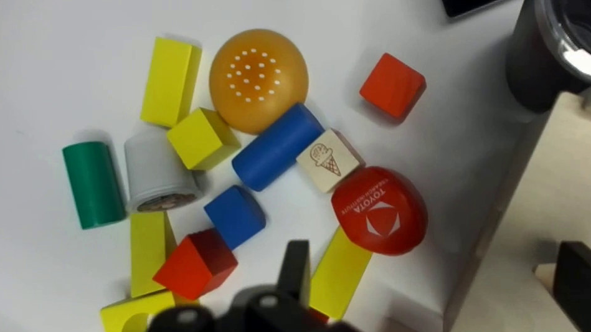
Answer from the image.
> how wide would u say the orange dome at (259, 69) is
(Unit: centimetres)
Roughly 6.8 centimetres
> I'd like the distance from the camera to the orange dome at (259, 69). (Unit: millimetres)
Roughly 293 millimetres
